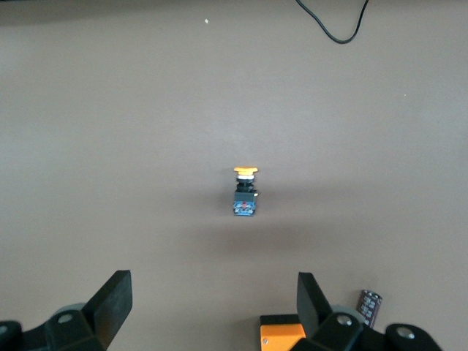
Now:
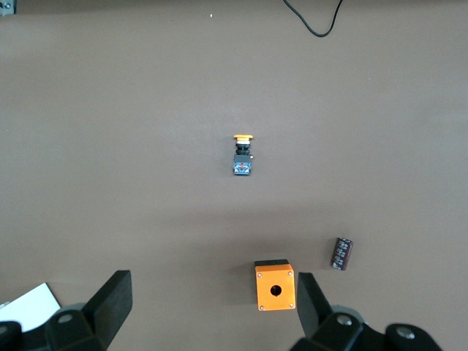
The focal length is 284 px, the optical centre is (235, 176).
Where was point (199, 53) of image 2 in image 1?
[193, 68]
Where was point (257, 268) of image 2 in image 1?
[262, 329]
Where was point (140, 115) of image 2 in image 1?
[124, 142]
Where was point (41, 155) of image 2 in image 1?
[14, 189]
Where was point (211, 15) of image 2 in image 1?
[207, 21]
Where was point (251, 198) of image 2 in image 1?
[256, 241]
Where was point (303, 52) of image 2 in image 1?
[321, 63]
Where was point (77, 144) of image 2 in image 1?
[54, 176]
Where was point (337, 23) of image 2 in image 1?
[363, 26]
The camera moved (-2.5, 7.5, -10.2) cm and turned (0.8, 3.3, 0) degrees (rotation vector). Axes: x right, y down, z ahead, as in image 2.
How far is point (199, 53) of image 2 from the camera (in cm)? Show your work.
In image 1: (193, 68)
Lens distortion: small
With the camera's turn undone = (193, 68) rotated by (-0.8, -3.3, 0) degrees = (176, 71)
Shift in x = 176 − 199 = -23 px
Pixels from centre = 176 − 235 = -59 px
Depth = (focal length × move right − pixels from centre × move ahead) ÷ shift = (284 × (-2.5) − (-59) × (-10.2)) ÷ (-23) = (-710 − 601.8) ÷ (-23) = -1311.8 ÷ (-23) = 57.0 cm
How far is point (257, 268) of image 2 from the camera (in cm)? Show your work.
In image 1: (262, 329)
Lens distortion: small
With the camera's turn undone = (262, 329) rotated by (-0.8, -3.3, 0) degrees = (246, 334)
Shift in y = 334 − 268 = 66 px
Pixels from centre = 334 − 176 = 158 px
Depth = (focal length × move down − pixels from centre × move ahead) ÷ shift = (284 × 7.5 − 158 × (-10.2)) ÷ 66 = (2130 − (-1611.6)) ÷ 66 = 3741.6 ÷ 66 = 56.7 cm
